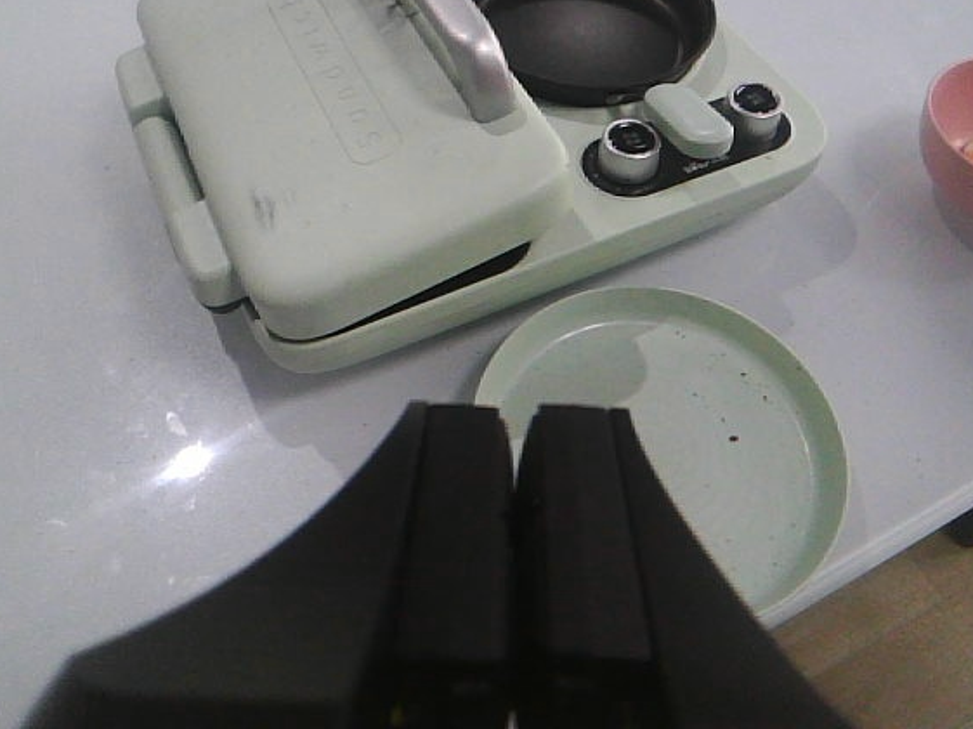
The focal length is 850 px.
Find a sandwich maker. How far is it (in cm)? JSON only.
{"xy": [366, 190], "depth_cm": 40.1}
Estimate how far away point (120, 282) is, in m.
0.49
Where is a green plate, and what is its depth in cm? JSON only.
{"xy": [736, 426], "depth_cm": 44.5}
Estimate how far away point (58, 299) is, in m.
0.48
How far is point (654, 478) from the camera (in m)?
0.10
